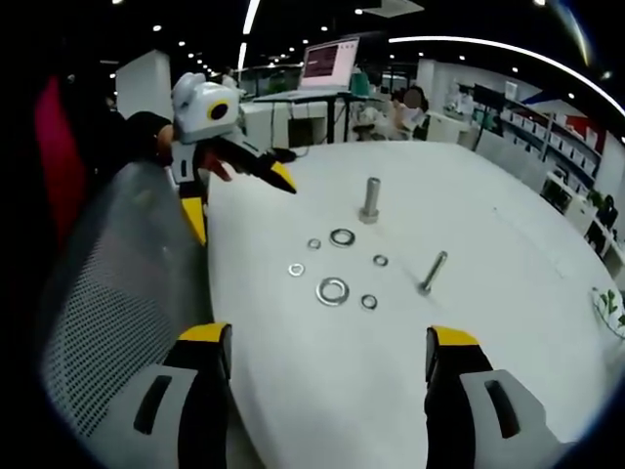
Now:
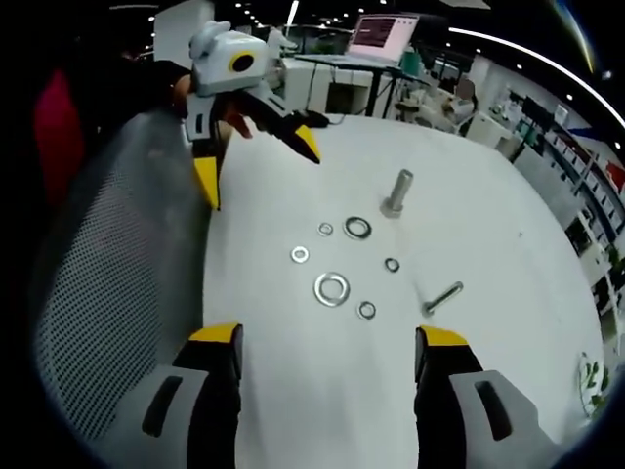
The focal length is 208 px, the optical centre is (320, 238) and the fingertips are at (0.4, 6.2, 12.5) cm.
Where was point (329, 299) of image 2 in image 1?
[331, 300]
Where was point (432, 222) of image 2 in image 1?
[407, 218]
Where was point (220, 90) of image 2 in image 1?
[200, 137]
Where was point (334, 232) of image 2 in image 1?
[322, 245]
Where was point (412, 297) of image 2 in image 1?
[406, 282]
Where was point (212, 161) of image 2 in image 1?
[198, 201]
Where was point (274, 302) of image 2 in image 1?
[282, 312]
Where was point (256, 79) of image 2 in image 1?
[231, 125]
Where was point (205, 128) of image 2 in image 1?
[189, 172]
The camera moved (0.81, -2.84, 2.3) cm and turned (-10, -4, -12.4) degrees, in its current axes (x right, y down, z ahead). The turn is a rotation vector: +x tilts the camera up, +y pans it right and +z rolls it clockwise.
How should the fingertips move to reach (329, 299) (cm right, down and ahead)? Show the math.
In image 1: (331, 300)
Lens distortion: small
Corrected for the turn = (331, 300) rotated by (10, 4, 12.4) degrees = (336, 265)
Parallax in y = 265 - 299 = -34 px
Pixels from centre = 265 - 238 = 27 px
Depth = (focal length × move down - pixels from centre × move ahead) / parallax = (208 × (-2.84) - 27 × 2.3) / (-34) = (-590.72 - 62.1) / (-34) = -652.82 / (-34) = 19.2 cm
Right of the camera ≈ 0.9 cm
Down from the camera ≈ 5.8 cm
Offset = (right, down, depth) - fingertips = (0.9, 5.8, 19.2) - (0.4, 6.2, 12.5) = (0.5, -0.4, 6.7) cm
If I closed now, would that point be between the fingertips? no
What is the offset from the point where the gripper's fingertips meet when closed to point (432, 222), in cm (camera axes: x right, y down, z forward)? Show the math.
In image 1: (407, 218)
Lens distortion: too large to triangulate
Estimated depth ≈ 27.9 cm
Right of the camera ≈ 16.8 cm
Down from the camera ≈ -2.5 cm
Offset = (right, down, depth) - fingertips = (16.8, -2.5, 27.9) - (0.4, 6.2, 12.5) = (16.4, -8.7, 15.4) cm
If I closed now, would that point be between the fingertips? no
